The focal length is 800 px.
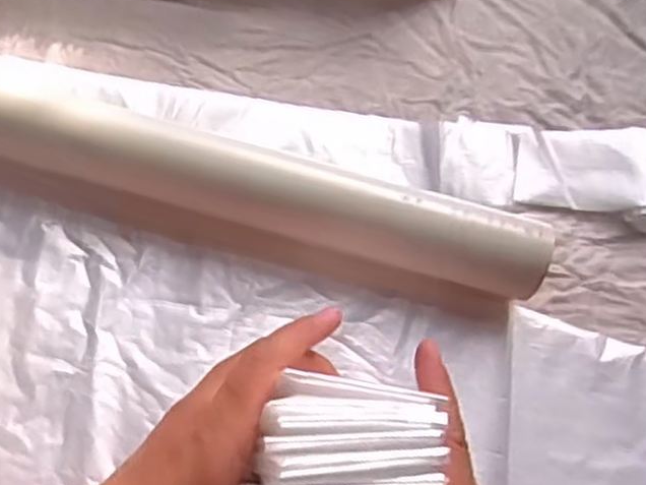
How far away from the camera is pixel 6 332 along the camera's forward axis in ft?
1.20

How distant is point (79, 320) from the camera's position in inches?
14.76

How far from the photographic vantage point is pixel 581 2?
0.52m

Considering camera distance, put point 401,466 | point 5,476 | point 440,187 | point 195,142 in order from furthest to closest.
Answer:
point 440,187 > point 195,142 > point 5,476 > point 401,466

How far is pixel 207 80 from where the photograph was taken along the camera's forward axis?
1.466 feet

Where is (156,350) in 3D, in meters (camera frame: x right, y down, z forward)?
(-0.082, 0.053, 0.379)

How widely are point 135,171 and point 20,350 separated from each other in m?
0.11

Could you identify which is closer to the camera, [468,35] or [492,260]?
[492,260]

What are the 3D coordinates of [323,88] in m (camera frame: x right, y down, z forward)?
(-0.003, -0.085, 0.461)

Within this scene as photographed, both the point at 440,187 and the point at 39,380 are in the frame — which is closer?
the point at 39,380

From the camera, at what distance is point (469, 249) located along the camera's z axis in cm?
40.3

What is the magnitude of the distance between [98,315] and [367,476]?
161 mm

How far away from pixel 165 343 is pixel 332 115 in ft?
0.52

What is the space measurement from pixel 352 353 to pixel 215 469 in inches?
4.69

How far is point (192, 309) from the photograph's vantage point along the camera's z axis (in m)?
0.39

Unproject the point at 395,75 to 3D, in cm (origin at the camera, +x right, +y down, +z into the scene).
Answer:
(3.7, -9.2, 46.8)

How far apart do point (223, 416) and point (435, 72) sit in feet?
0.83

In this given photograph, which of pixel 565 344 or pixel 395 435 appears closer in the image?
pixel 395 435

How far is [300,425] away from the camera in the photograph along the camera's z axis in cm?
29.2

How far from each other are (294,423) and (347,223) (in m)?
0.14

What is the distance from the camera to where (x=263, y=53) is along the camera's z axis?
0.46 meters

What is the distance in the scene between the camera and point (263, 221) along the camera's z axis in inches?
16.02

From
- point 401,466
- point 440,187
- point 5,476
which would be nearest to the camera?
point 401,466
